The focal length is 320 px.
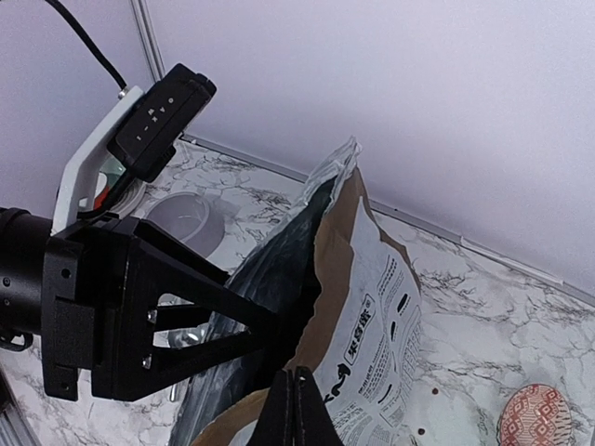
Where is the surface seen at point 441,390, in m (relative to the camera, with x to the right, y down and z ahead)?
(0.207, 0.232, 0.362)

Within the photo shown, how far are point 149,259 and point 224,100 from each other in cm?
66.8

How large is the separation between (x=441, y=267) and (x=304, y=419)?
1.646ft

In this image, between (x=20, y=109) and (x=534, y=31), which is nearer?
(x=534, y=31)

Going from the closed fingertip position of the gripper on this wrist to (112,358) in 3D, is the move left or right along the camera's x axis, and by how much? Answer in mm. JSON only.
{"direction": "left", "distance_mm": 69}

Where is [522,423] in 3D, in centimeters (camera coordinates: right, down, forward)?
(31.9, 27.7, 29.4)

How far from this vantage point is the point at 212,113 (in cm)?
76.1

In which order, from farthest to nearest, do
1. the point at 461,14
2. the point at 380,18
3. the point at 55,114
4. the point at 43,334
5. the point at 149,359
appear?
the point at 55,114 → the point at 380,18 → the point at 461,14 → the point at 149,359 → the point at 43,334

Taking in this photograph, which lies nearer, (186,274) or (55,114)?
(186,274)

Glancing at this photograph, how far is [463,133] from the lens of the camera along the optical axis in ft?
1.410

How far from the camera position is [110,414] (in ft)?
1.194

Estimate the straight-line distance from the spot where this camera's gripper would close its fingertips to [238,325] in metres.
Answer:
0.079

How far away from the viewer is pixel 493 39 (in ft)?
1.025

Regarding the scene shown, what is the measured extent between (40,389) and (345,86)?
2.451ft

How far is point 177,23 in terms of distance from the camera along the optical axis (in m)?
0.612

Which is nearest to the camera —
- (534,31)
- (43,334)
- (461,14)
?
(43,334)

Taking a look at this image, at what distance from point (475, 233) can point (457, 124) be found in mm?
219

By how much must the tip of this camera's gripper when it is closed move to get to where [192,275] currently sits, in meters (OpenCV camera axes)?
(-0.040, -0.030, 0.030)

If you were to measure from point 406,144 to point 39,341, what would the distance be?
76.0 cm

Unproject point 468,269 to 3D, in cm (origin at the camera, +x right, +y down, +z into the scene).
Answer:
(30.6, 8.4, 48.7)

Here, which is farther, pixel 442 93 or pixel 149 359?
pixel 442 93

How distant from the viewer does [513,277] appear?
46.3cm

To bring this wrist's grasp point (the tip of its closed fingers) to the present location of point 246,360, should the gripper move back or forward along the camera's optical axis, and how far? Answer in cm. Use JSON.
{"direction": "forward", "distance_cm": 6.4}

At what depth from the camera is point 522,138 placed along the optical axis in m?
0.370

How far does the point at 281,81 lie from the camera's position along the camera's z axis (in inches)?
22.62

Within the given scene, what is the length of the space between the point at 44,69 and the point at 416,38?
73.2 centimetres

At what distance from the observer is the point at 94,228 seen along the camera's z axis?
117mm
